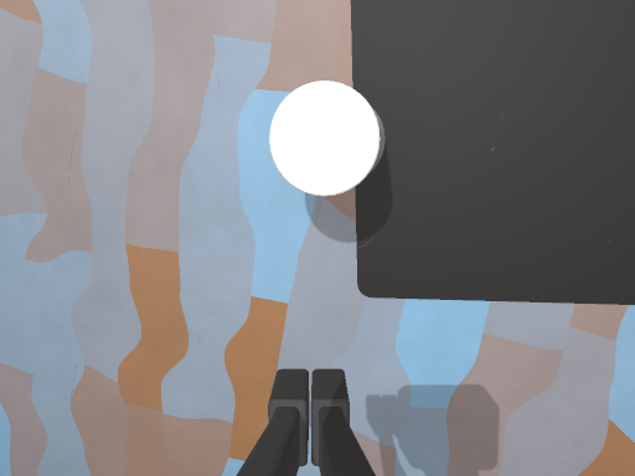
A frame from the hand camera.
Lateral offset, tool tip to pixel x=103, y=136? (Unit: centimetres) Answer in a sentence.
For the fingers to line up with pixel x=103, y=136, the hand should shift 16.0 cm to the left.
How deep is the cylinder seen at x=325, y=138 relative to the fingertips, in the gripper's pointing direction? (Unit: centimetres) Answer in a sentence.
The axial distance from the jaws to the cylinder seen at x=325, y=138 is 9.5 cm.
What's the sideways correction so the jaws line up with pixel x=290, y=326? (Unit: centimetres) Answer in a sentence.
The lateral move that lines the hand up with pixel x=290, y=326 is 1.9 cm to the left.
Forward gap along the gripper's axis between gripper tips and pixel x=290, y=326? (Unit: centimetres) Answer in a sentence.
Counting only the direction the gripper points, pixel x=290, y=326 is ahead of the jaw tips by 19.7 cm.
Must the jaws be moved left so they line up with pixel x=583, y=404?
no
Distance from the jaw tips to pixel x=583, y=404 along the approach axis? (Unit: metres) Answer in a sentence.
In the pointing direction, the distance still to close between the jaws and pixel x=583, y=404 is 0.164 m.
